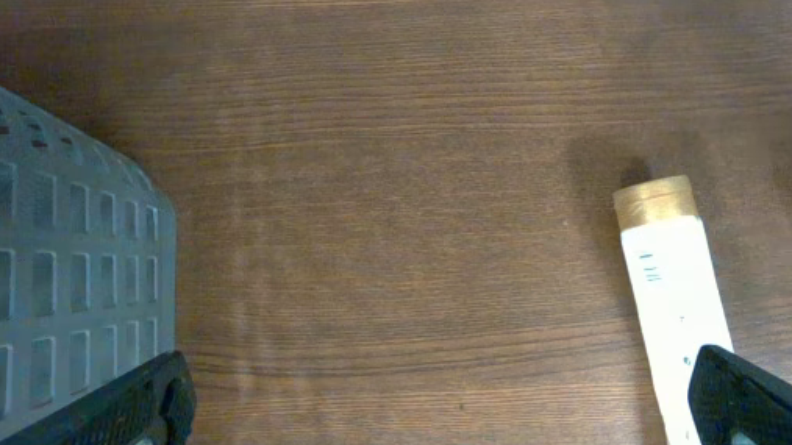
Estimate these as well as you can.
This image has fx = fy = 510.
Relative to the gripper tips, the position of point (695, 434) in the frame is lower.
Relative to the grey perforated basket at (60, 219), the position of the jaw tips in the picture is lower.
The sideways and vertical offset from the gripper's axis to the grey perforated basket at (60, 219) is 17.0cm to the left and 3.4cm down.
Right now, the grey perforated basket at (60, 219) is 21.2cm from the gripper tips.
